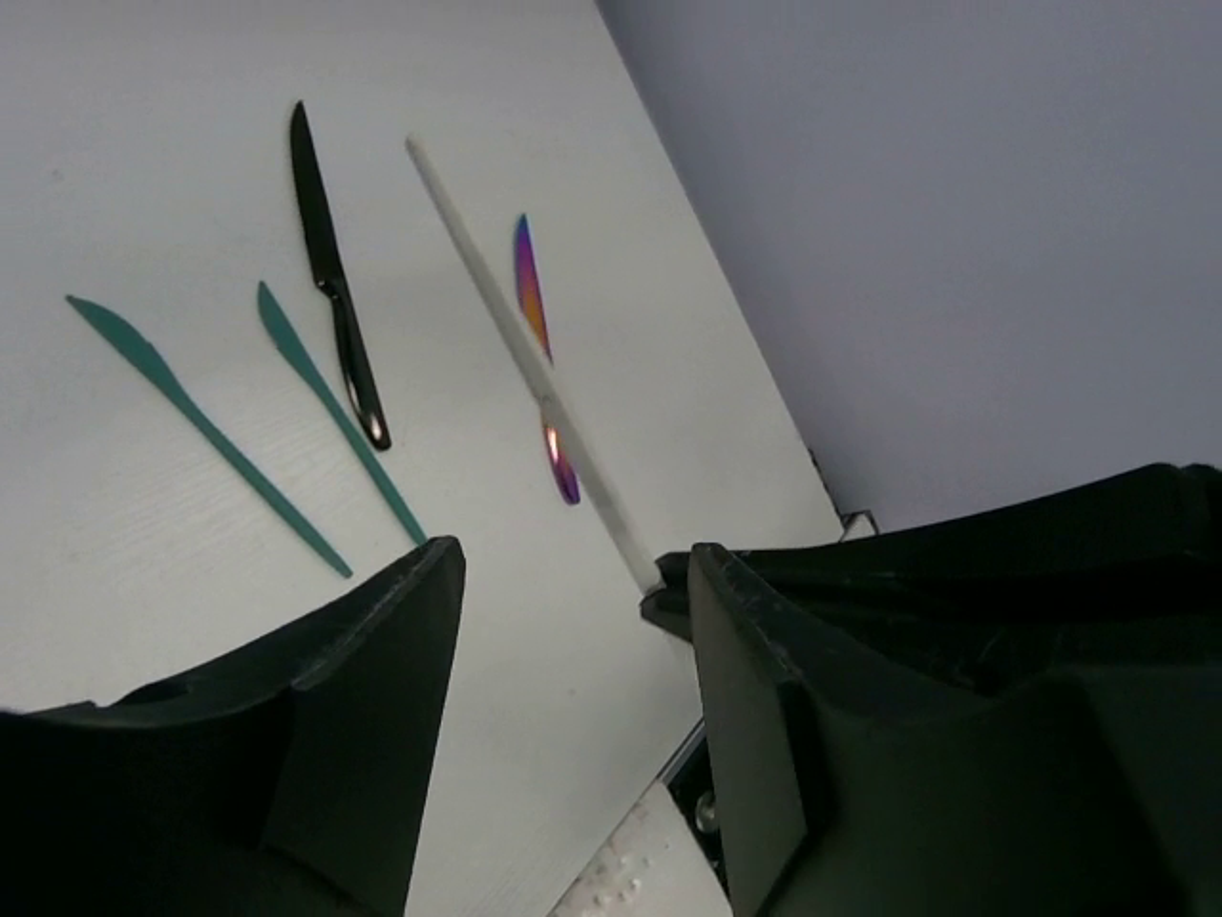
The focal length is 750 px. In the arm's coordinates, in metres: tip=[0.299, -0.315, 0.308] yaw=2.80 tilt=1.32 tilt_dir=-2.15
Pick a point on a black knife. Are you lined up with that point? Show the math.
Black knife: at (312, 195)
Where the gripper would land if lowered vertically: (184, 654)
Error right in the picture ≈ 0.018 m
Error up in the picture ≈ 0.261 m
Picture right, in the arm's axes = (cos(yaw), sin(yaw)) = (cos(2.80), sin(2.80)) = (-0.942, 0.335)
Picture up, in the arm's axes = (-sin(yaw), cos(yaw)) = (-0.335, -0.942)
Move = error right × picture right + error up × picture up = 0.018 × (-0.942, 0.335) + 0.261 × (-0.335, -0.942) = (-0.104, -0.240) m
Target = tip + move = (0.299, -0.315) + (-0.104, -0.240) = (0.195, -0.555) m
Distance to move = √((-0.104)² + (-0.240)²) = 0.262 m
Lined up (within 0.02 m)? 0.262 ≥ 0.02, so no
